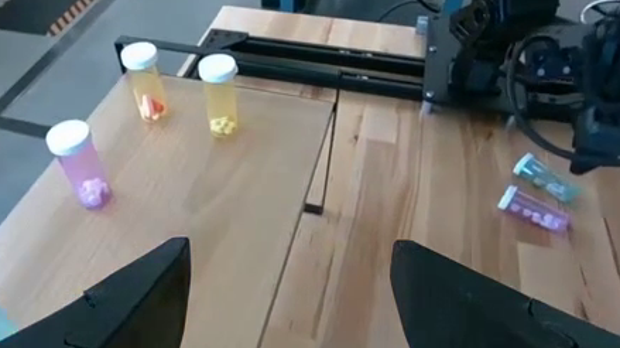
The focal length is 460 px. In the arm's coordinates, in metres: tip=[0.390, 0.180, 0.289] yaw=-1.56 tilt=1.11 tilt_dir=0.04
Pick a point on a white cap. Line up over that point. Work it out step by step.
White cap: pixel (219, 64)
Spot straight below the gripper: below the picture
Offset right in the picture: about -0.045 m
Offset up in the picture: about 0.229 m
Picture right, in the arm's axes = (cos(yaw), sin(yaw)) = (cos(-1.56), sin(-1.56)) = (0.011, -1.000)
Picture up, in the arm's axes = (-sin(yaw), cos(yaw)) = (1.000, 0.011)
Move = offset right * picture right + offset up * picture up = -0.045 * (0.011, -1.000) + 0.229 * (1.000, 0.011) = (0.229, 0.048) m
Target = tip + move = (0.390, 0.180) + (0.229, 0.048) = (0.619, 0.228) m
Distance to move = sqrt(0.229^2 + 0.048^2) = 0.234 m
Lined up before the move (within 0.02 m)? 0.234 >= 0.02, so no
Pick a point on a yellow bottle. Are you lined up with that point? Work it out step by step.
Yellow bottle: pixel (140, 53)
Spot straight below the gripper: below the picture
Offset right in the picture: about -0.104 m
Offset up in the picture: about 0.242 m
Picture right, in the arm's axes = (cos(yaw), sin(yaw)) = (cos(-1.56), sin(-1.56)) = (0.011, -1.000)
Picture up, in the arm's axes = (-sin(yaw), cos(yaw)) = (1.000, 0.011)
Move = offset right * picture right + offset up * picture up = -0.104 * (0.011, -1.000) + 0.242 * (1.000, 0.011) = (0.241, 0.107) m
Target = tip + move = (0.390, 0.180) + (0.241, 0.107) = (0.631, 0.287) m
Distance to move = sqrt(0.241^2 + 0.107^2) = 0.264 m
Lined up (within 0.02 m)? 0.264 >= 0.02, so no
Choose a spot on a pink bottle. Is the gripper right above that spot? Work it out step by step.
Pink bottle: pixel (68, 137)
Spot straight below the gripper: below the picture
Offset right in the picture: about -0.134 m
Offset up in the picture: about 0.153 m
Picture right, in the arm's axes = (cos(yaw), sin(yaw)) = (cos(-1.56), sin(-1.56)) = (0.011, -1.000)
Picture up, in the arm's axes = (-sin(yaw), cos(yaw)) = (1.000, 0.011)
Move = offset right * picture right + offset up * picture up = -0.134 * (0.011, -1.000) + 0.153 * (1.000, 0.011) = (0.152, 0.136) m
Target = tip + move = (0.390, 0.180) + (0.152, 0.136) = (0.542, 0.316) m
Distance to move = sqrt(0.152^2 + 0.136^2) = 0.204 m
Lined up (within 0.02 m)? 0.204 >= 0.02, so no
